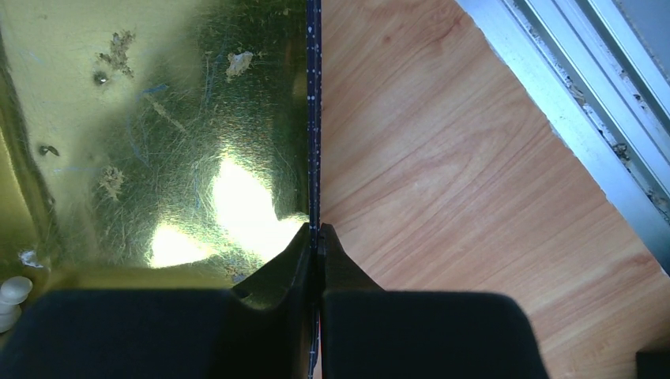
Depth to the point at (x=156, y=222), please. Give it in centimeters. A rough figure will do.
Roughly 18 cm

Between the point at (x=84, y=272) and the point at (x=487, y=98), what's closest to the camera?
The point at (x=487, y=98)

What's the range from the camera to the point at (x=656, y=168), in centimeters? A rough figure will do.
Roughly 19 cm

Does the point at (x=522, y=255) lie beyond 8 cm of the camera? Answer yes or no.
Yes

